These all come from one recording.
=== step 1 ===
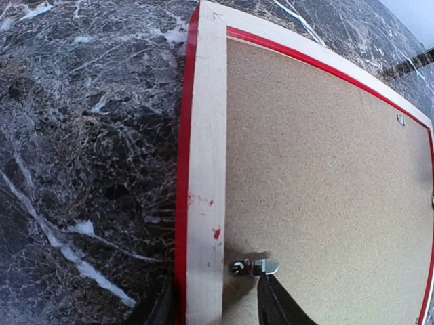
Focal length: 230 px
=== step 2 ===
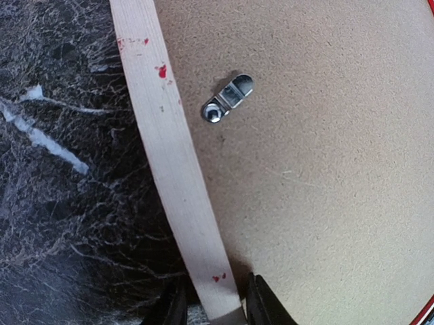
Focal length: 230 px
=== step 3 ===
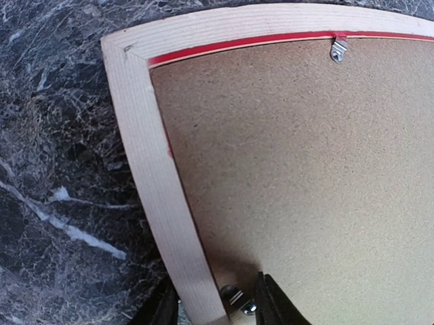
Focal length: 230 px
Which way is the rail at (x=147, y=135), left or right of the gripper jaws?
Left.
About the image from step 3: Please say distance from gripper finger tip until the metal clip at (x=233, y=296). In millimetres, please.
12 millimeters.
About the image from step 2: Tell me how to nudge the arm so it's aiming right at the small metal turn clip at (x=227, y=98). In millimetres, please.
Right: 4 millimeters; up: 74 millimeters.
